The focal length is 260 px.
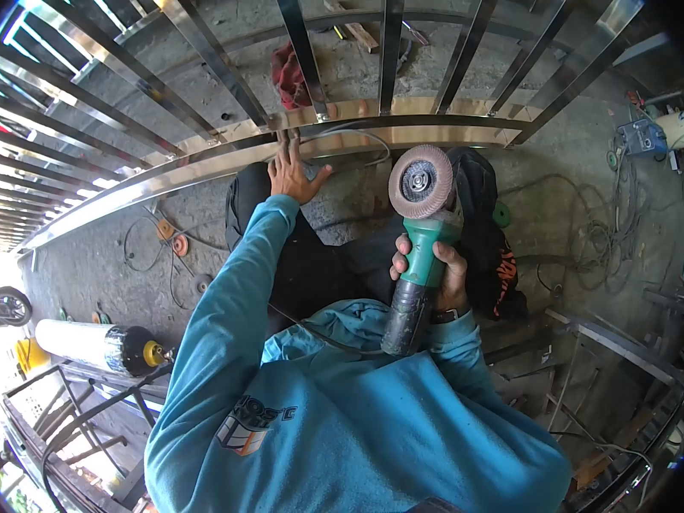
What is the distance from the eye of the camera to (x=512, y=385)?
796 mm

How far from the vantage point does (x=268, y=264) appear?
1.415ft

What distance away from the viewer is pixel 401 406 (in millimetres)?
263

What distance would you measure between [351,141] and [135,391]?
3.633ft

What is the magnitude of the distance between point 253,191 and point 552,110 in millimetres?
759

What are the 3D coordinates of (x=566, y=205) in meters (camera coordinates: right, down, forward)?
(0.846, -0.190, 0.705)

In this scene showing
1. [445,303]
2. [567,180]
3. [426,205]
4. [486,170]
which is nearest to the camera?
[426,205]

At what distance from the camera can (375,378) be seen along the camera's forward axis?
0.33m

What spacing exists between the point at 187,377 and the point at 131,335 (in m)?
0.81

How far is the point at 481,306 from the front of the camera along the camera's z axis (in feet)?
2.27

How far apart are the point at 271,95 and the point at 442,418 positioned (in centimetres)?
95.7

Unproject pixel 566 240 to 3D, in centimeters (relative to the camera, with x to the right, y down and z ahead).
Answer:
(84.4, -6.1, 71.7)

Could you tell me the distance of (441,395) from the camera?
27.1 centimetres

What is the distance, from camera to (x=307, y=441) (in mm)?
200

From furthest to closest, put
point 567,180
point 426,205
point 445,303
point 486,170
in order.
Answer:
point 567,180
point 486,170
point 445,303
point 426,205

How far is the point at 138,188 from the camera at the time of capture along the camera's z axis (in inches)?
55.51

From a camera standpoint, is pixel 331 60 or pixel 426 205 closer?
pixel 426 205

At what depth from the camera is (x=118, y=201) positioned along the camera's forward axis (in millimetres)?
1395

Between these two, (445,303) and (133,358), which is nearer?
(445,303)

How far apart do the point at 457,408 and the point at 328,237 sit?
60.6 centimetres

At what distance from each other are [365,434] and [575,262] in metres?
1.00

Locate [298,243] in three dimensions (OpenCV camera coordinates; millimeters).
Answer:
(-86, -25, 520)

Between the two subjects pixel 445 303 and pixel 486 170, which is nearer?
pixel 445 303
